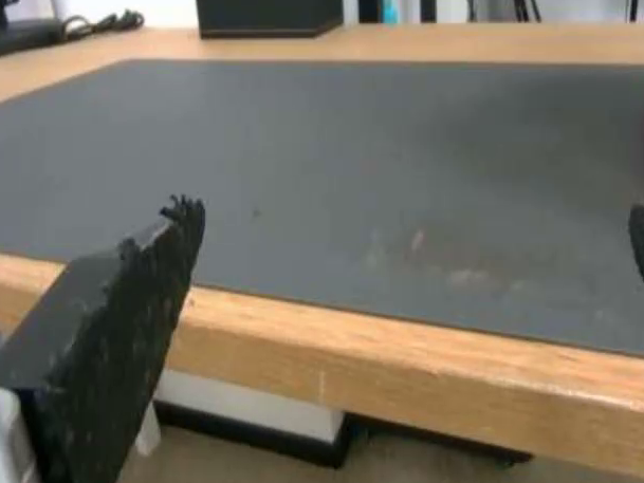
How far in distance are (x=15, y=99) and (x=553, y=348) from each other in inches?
23.76

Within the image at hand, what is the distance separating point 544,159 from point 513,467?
96.7 cm

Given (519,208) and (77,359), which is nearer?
(77,359)

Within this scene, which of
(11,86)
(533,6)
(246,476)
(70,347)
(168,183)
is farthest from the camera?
(533,6)

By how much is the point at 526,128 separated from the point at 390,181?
0.407 feet

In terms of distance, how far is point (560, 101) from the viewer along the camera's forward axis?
41.0 centimetres

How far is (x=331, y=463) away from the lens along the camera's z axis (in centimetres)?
121.6

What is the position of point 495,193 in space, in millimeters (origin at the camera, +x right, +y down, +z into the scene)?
(102, -21, 293)

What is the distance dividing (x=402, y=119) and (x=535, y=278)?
0.207 m

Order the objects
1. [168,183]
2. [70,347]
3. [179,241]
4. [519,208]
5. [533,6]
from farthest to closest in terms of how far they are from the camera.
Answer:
[533,6]
[168,183]
[519,208]
[179,241]
[70,347]

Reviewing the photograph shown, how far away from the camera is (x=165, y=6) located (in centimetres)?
99.1

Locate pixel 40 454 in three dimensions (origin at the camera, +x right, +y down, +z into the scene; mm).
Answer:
(-39, 23, 78)

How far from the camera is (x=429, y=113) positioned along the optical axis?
0.419 m

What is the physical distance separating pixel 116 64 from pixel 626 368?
2.240ft

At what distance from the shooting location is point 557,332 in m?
0.198

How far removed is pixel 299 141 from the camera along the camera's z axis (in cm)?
39.9

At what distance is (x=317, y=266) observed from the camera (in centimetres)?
25.7

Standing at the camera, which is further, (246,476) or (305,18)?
(246,476)

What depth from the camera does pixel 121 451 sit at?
9.2cm

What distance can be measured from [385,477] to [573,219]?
1.003m

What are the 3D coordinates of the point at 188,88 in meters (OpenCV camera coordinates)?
(-0.141, -0.124, 0.564)

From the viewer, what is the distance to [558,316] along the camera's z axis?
0.205 meters

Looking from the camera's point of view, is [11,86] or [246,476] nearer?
[11,86]
